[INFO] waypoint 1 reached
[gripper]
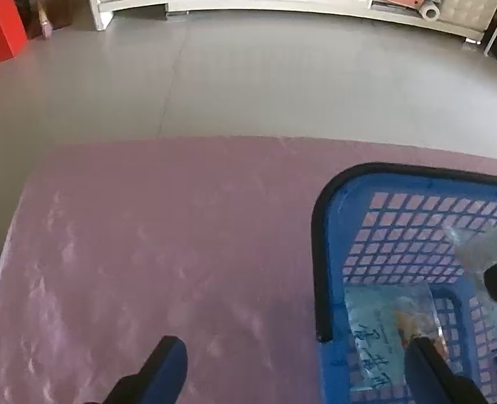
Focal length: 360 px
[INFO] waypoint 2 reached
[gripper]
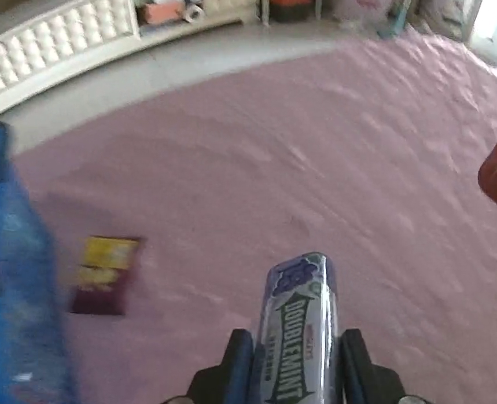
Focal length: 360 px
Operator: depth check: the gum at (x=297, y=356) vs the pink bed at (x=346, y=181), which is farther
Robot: the pink bed
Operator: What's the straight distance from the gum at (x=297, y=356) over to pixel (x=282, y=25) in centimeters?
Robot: ~165.3 cm
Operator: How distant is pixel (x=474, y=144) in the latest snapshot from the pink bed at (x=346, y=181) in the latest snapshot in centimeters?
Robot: ~18.1 cm
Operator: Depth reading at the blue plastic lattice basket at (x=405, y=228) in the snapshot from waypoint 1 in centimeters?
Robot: ~19.8 cm
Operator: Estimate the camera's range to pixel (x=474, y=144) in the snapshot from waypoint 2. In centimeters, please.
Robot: ~35.1 cm
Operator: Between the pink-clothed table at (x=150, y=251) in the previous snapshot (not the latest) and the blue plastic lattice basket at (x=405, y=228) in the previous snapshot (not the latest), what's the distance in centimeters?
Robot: ~19.3 cm
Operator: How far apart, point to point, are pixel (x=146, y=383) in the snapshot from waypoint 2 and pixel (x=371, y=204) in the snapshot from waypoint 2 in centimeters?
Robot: ~23.6 cm
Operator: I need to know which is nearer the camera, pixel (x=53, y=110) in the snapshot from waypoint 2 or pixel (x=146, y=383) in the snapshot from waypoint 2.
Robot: pixel (x=146, y=383) in the snapshot from waypoint 2
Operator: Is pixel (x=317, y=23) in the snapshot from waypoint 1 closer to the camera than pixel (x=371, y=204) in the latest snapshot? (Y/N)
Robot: N
